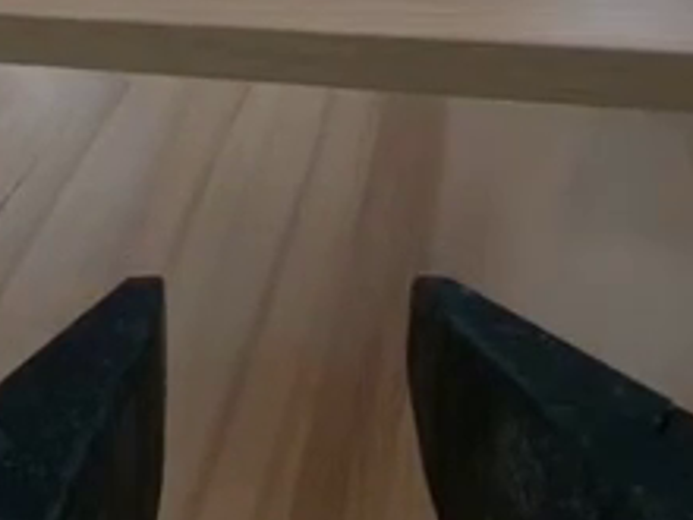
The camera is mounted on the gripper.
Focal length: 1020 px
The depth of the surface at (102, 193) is 37.7 cm.
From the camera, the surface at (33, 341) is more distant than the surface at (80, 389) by 24.3 cm.
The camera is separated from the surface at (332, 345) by 32.1 cm.
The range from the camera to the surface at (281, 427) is 29.6 cm.
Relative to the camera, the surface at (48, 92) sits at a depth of 42.9 cm.
